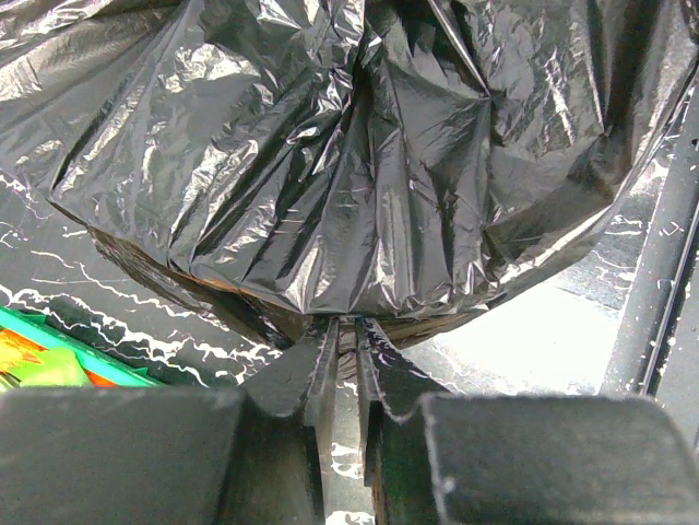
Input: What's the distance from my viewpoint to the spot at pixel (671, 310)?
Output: About 0.380 metres
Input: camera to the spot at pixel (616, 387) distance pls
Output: About 0.373 metres
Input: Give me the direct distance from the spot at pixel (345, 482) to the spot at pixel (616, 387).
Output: About 0.256 metres
